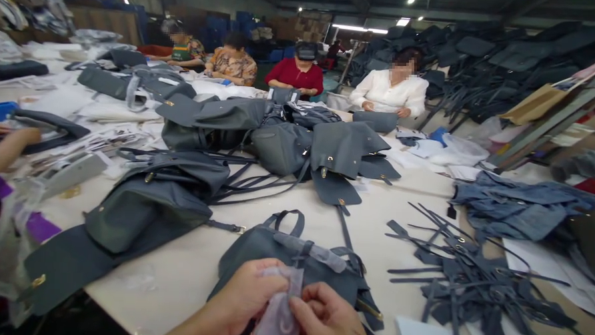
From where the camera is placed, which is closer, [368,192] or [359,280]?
[359,280]

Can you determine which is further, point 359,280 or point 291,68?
point 291,68

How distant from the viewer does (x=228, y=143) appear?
903 mm

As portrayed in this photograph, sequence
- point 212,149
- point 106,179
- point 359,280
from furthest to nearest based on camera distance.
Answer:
1. point 212,149
2. point 106,179
3. point 359,280

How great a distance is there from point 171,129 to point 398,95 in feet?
5.179

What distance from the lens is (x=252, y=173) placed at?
847mm

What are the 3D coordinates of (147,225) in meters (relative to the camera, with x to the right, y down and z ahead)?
(-0.387, 0.196, 0.545)

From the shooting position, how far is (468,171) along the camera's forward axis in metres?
1.164

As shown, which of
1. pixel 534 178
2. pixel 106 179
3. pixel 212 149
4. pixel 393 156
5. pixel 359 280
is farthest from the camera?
pixel 534 178

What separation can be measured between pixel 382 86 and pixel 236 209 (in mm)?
1578

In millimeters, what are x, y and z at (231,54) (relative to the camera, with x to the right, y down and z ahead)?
(-520, -1184, 1432)

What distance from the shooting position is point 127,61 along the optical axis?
4.037 ft

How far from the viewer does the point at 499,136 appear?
4.040 feet

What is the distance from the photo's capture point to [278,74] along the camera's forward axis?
169.7 centimetres

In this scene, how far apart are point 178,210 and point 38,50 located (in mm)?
2670

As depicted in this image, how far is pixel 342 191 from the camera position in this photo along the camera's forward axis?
851 mm

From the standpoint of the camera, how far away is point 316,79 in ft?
5.886

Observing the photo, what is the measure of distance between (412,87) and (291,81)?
3.096ft

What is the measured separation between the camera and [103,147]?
2.508 ft

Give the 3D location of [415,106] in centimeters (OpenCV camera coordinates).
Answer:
(84.7, -59.3, 153.0)

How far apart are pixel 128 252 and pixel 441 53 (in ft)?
8.815

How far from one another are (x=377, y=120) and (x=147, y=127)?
125.5 cm
